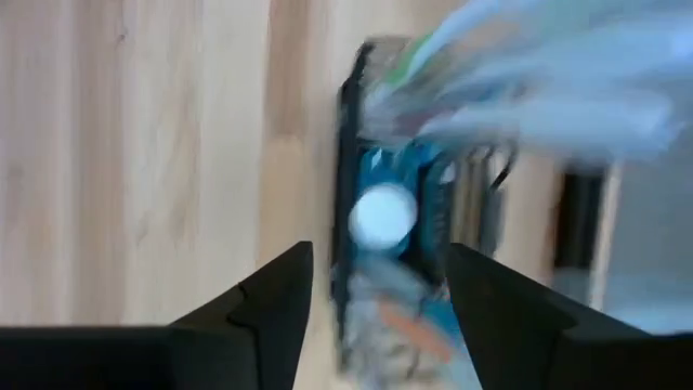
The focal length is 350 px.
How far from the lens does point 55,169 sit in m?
0.241

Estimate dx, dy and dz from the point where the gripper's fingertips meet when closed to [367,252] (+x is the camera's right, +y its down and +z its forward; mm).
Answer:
(3, 19, 123)

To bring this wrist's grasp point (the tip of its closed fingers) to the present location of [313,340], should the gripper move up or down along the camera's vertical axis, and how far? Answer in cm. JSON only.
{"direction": "down", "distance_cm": 9.1}

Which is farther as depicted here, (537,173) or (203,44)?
(537,173)

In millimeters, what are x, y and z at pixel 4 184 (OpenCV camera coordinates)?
(-235, -8, 239)

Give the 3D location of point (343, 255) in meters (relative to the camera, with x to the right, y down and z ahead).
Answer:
(-0.003, 0.041, 0.244)

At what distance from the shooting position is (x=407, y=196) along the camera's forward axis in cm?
22.6

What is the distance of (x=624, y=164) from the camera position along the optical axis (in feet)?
0.904

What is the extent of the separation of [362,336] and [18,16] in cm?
32.4

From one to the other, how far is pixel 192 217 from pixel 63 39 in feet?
0.479

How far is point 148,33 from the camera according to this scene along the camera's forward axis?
239 millimetres

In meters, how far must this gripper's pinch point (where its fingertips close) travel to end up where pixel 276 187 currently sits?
0.160

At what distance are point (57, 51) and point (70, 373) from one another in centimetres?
28.5

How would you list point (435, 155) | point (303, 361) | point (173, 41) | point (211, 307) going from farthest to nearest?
point (303, 361), point (173, 41), point (435, 155), point (211, 307)

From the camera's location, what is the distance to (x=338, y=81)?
252 mm

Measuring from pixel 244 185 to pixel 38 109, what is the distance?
146 millimetres

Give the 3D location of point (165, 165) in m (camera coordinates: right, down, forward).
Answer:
(-0.129, -0.022, 0.247)

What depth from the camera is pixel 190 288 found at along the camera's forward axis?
0.838 feet

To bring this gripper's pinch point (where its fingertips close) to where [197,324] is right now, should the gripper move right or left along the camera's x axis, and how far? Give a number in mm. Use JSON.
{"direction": "left", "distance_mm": 35}

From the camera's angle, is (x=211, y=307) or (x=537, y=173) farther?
(x=537, y=173)

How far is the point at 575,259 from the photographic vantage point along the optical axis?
0.862 feet

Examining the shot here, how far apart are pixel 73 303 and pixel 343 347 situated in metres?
0.199

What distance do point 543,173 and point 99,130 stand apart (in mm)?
327

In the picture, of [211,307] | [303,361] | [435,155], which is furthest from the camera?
[303,361]

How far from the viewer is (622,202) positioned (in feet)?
0.911

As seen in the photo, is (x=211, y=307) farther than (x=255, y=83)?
No

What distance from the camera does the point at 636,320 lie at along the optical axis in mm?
286
